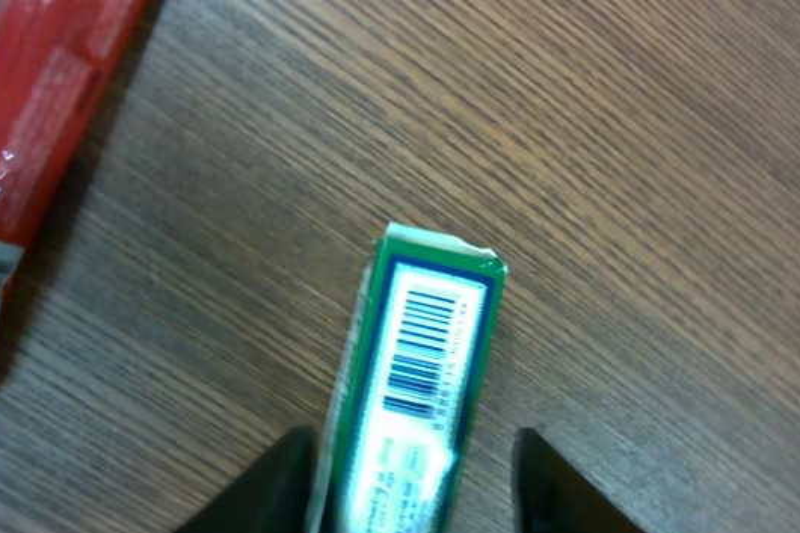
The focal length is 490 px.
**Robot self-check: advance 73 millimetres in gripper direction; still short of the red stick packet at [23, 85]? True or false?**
false

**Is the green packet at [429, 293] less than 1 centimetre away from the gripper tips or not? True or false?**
false

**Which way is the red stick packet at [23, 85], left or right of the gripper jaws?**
The lateral correction needed for the red stick packet at [23, 85] is to the left.

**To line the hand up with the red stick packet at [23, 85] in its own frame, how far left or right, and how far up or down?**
To line the gripper up with the red stick packet at [23, 85] in its own frame, it should move 83 millimetres left and 64 millimetres up.

